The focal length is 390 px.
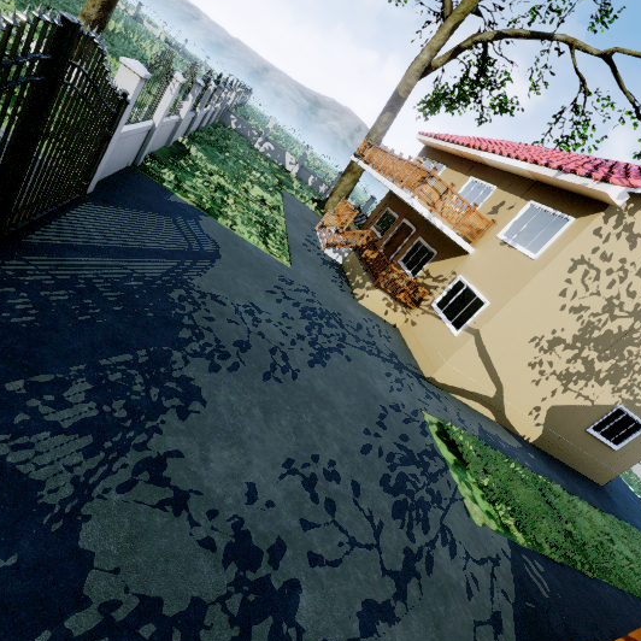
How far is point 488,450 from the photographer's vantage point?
411 inches

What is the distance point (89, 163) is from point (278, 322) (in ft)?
15.0

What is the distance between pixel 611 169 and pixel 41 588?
15056 millimetres

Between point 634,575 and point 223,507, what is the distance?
1170 centimetres

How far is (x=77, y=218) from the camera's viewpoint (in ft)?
21.2

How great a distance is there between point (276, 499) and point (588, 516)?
1161cm

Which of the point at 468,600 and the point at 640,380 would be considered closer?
the point at 468,600

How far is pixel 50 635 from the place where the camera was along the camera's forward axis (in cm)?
259

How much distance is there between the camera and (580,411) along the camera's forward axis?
13.4 meters

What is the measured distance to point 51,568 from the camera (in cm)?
284

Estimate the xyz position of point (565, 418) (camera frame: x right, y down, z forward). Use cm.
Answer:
(833, 332, 1355)

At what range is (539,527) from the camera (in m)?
8.94

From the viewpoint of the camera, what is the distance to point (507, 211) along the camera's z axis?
12669mm

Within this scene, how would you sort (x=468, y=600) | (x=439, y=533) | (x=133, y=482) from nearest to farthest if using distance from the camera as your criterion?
(x=133, y=482), (x=468, y=600), (x=439, y=533)

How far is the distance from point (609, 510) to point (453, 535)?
1094 cm

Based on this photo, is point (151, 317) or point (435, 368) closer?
point (151, 317)

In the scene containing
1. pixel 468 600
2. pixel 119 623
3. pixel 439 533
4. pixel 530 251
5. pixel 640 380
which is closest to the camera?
pixel 119 623

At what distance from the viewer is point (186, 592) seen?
3.32 m

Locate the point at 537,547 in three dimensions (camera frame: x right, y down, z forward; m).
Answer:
(4.45, 4.65, 8.24)

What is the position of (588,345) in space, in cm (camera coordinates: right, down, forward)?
(808, 72, 1197)

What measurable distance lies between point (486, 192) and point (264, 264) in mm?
8999

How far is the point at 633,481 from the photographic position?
20.3 m

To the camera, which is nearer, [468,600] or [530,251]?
[468,600]
